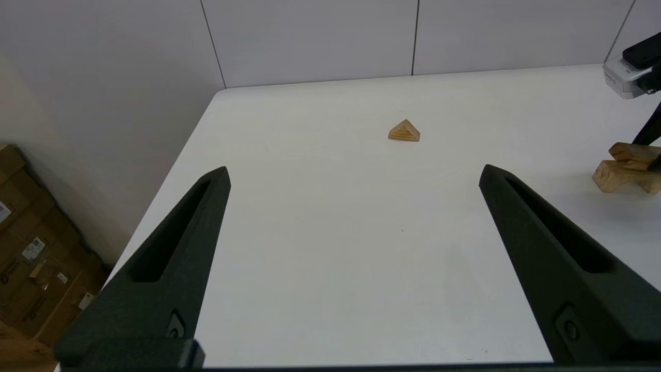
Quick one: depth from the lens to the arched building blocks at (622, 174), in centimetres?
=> I'd say 38.5 centimetres.
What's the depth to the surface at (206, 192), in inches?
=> 3.9 inches or so.
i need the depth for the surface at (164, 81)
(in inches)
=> The surface at (164, 81) sits about 27.8 inches away.
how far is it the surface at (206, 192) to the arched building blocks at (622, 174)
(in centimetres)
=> About 47.0 centimetres, straight-line.
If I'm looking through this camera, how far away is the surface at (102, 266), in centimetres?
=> I'd say 122.9 centimetres.
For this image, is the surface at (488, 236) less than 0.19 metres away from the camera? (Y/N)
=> N
